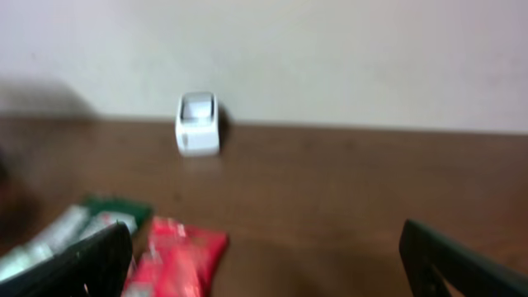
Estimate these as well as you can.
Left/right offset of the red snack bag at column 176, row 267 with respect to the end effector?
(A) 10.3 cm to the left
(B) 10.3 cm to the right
A
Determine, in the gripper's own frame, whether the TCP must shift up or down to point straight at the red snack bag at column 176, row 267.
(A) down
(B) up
A
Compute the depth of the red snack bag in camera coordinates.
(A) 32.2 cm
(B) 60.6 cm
A
